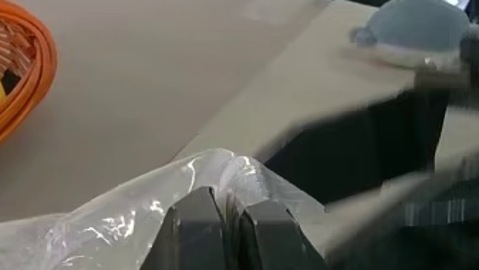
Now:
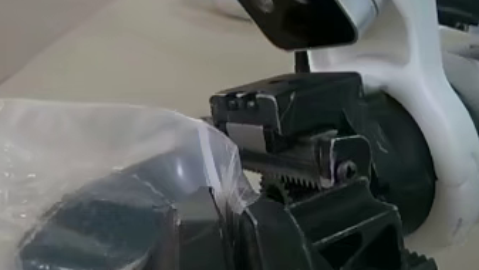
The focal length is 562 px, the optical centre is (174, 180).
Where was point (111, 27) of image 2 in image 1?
[276, 87]
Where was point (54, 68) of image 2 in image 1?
[229, 134]
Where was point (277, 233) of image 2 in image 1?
on the gripper
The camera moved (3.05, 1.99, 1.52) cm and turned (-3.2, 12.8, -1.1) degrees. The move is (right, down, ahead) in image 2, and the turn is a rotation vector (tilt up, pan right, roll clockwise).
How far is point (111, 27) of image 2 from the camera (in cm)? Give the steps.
In image 1: (276, 87)
Lens distortion: small
Corrected for the turn = (276, 87) rotated by (3.2, -12.8, 1.1) degrees = (152, 57)
Shift in x = 152 - 111 = 41 px
Pixels from centre = 152 - 174 = -22 px
Depth = (focal length · move right - pixels from centre · move ahead) / shift = (562 · 3.05 - (-22) · 1.52) / 41 = (1714.1 - (-33.44)) / 41 = 1747.54 / 41 = 42.6 cm
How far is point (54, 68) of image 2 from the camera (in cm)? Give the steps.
In image 1: (229, 134)
Lens distortion: small
Corrected for the turn = (229, 134) rotated by (3.2, -12.8, 1.1) degrees = (104, 102)
Shift in x = 104 - 54 = 50 px
Pixels from centre = 104 - 174 = -70 px
Depth = (focal length · move right - pixels from centre · move ahead) / shift = (562 · 3.05 - (-70) · 1.52) / 50 = (1714.1 - (-106.4)) / 50 = 1820.5 / 50 = 36.4 cm
